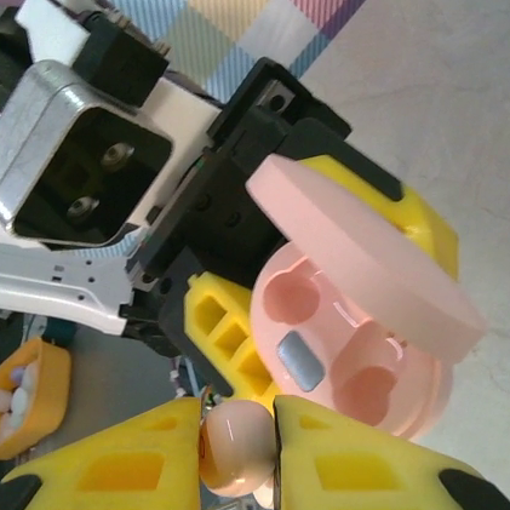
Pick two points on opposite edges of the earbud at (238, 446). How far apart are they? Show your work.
Physical size ≈ 1.6 cm
Edges: (238, 400), (238, 496)
Apparent size = 496 - 400 = 96 px
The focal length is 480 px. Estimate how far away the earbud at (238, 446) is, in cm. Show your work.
Depth = focal length · physical size / apparent size = 480 · 1.6 / 96 = 8.0 cm
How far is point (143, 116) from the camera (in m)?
0.136
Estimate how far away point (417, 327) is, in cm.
8.7
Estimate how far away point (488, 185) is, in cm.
38.4
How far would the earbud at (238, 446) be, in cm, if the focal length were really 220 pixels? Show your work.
Depth = focal length · physical size / apparent size = 220 · 1.6 / 96 = 3.7 cm
